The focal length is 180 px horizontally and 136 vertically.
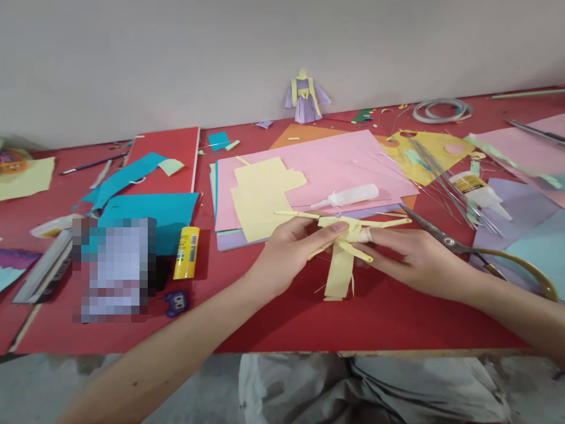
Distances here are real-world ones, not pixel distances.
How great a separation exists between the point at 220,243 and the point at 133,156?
0.35 m

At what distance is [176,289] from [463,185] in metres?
0.46

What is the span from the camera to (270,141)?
400mm

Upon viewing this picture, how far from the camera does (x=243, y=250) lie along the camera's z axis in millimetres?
287

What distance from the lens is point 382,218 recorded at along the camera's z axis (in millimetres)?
270

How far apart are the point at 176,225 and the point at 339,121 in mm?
427

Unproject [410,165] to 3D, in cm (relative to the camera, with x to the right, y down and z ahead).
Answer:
(22.2, -10.8, 30.5)

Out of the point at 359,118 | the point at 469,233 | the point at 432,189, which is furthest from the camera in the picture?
the point at 359,118

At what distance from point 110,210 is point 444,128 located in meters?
0.66

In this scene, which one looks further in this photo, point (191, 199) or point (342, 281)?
point (191, 199)

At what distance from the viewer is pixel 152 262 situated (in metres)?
0.27

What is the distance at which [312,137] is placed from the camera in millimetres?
381

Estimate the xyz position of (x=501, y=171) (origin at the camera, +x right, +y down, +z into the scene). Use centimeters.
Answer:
(35.1, -8.7, 27.4)

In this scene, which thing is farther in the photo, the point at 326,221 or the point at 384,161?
the point at 384,161

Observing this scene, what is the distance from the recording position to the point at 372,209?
0.28m

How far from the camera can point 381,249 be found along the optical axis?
0.18 metres

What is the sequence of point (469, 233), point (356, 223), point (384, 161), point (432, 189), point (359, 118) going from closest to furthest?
point (356, 223), point (469, 233), point (432, 189), point (384, 161), point (359, 118)

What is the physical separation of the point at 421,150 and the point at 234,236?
1.253 feet

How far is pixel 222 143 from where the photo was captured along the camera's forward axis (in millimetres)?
423

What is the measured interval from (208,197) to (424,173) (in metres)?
0.38

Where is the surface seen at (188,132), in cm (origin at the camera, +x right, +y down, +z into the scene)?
(-22.0, -24.8, 44.5)

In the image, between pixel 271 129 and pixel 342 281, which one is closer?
pixel 342 281

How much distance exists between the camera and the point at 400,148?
0.33 meters
